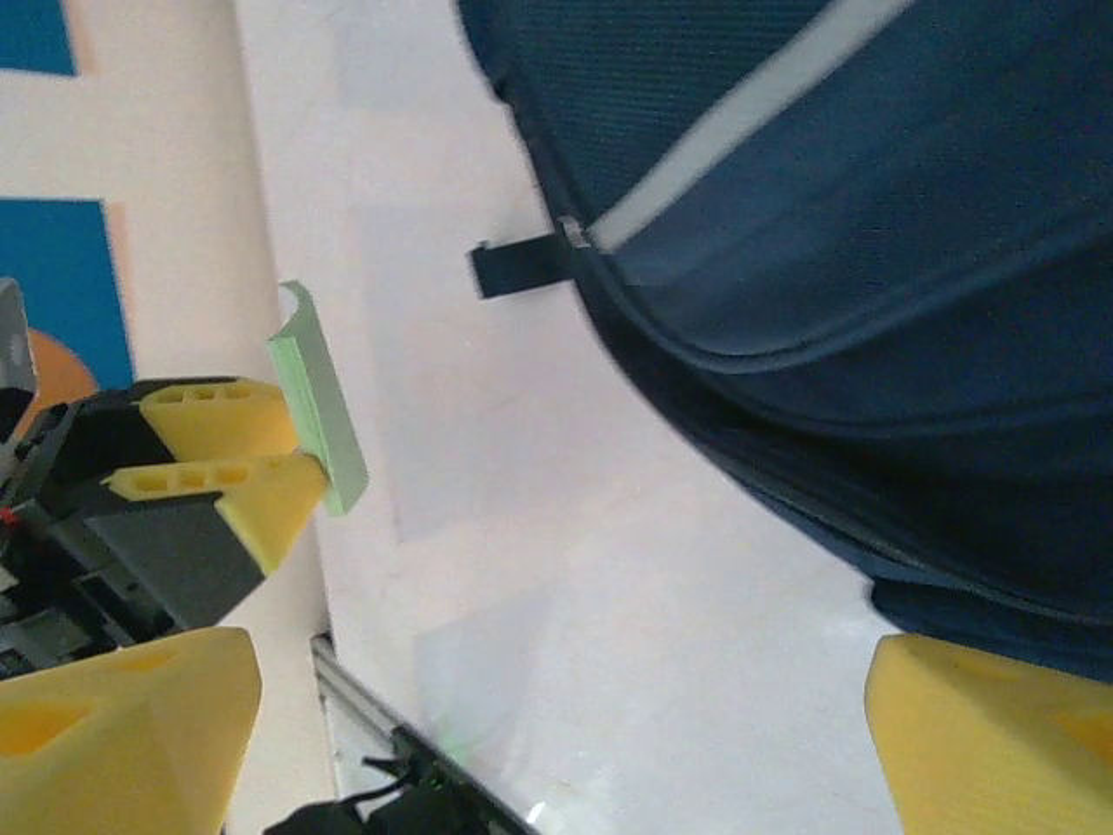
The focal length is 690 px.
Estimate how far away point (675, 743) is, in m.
0.34
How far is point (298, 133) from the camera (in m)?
0.58
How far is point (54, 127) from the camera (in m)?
0.61
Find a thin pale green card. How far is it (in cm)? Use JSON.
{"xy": [299, 348], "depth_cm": 21.9}
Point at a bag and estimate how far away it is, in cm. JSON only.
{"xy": [832, 213], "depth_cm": 14.4}
